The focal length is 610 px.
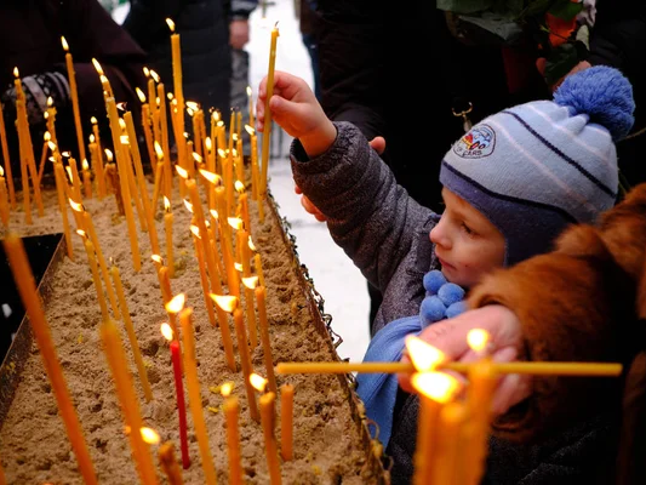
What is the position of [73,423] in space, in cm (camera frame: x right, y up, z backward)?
(-20, -15, -49)

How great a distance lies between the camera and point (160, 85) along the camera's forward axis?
3.64 feet

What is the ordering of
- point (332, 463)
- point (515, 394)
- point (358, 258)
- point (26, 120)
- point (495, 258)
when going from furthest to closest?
1. point (26, 120)
2. point (358, 258)
3. point (495, 258)
4. point (332, 463)
5. point (515, 394)

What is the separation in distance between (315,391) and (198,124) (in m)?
0.66

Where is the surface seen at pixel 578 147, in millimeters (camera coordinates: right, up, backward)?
(296, 110, -705)

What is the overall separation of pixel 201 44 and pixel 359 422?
1.79 metres

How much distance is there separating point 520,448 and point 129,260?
0.70 meters

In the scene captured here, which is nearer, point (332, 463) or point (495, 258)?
point (332, 463)

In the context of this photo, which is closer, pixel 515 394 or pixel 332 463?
pixel 515 394

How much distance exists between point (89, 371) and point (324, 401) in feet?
1.03

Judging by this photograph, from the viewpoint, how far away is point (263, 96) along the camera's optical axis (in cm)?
85

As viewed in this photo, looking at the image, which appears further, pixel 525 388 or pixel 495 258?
pixel 495 258

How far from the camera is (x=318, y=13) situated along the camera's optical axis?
49.5 inches

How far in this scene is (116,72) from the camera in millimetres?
1491

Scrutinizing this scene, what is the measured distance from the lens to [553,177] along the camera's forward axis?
0.70 metres

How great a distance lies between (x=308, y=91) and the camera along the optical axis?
88 cm

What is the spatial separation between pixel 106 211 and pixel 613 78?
938 millimetres

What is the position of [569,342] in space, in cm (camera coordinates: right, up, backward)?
(18, -7, -45)

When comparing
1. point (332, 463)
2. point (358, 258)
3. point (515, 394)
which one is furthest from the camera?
point (358, 258)

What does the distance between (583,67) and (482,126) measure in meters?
0.27

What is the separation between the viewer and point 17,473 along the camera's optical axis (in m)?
0.62

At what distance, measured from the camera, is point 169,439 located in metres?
0.67

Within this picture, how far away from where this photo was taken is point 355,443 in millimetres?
639
